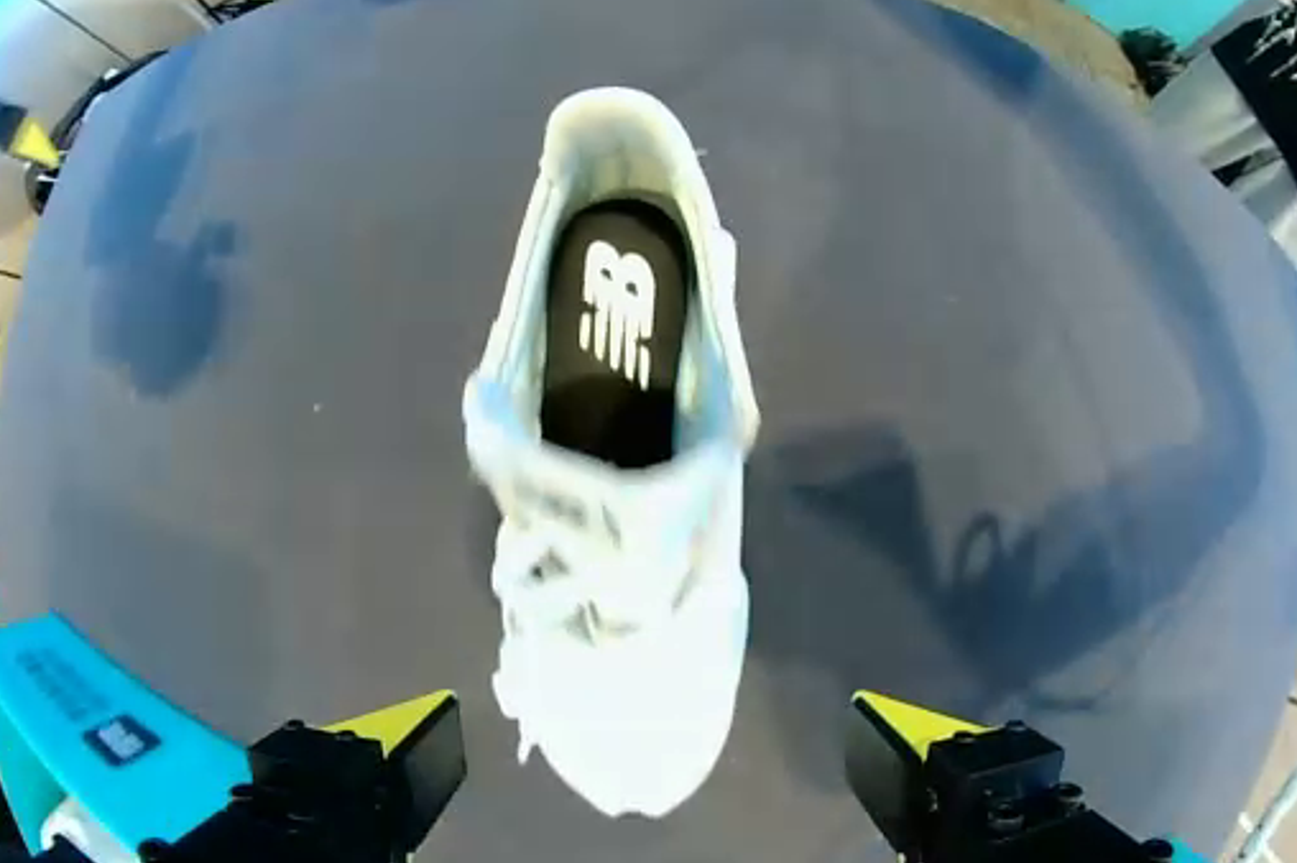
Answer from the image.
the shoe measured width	81mm
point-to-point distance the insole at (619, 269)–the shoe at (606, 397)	54mm
